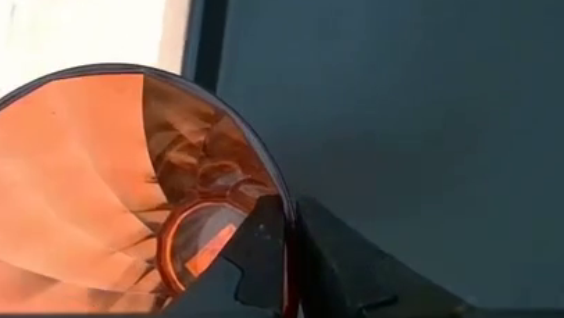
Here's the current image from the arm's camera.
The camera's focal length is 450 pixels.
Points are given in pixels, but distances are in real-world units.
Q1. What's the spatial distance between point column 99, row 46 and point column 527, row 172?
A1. 303 mm

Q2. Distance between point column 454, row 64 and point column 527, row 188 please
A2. 87 mm

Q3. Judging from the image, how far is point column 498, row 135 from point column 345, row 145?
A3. 93 mm

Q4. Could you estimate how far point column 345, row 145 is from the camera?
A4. 301 mm

